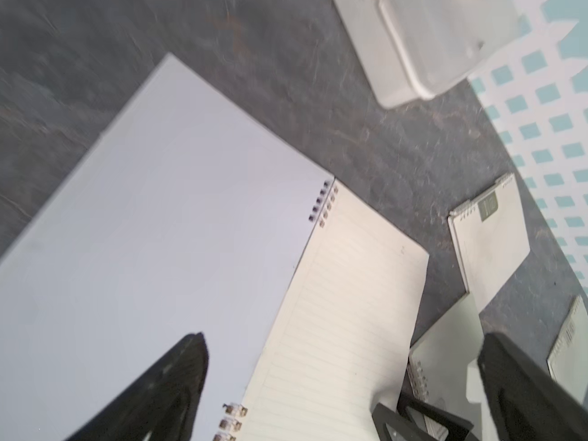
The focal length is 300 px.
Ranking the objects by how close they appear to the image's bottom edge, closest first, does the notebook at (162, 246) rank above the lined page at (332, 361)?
No.

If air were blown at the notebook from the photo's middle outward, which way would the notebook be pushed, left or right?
Left.

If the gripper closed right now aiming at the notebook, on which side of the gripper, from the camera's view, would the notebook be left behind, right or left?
Left.

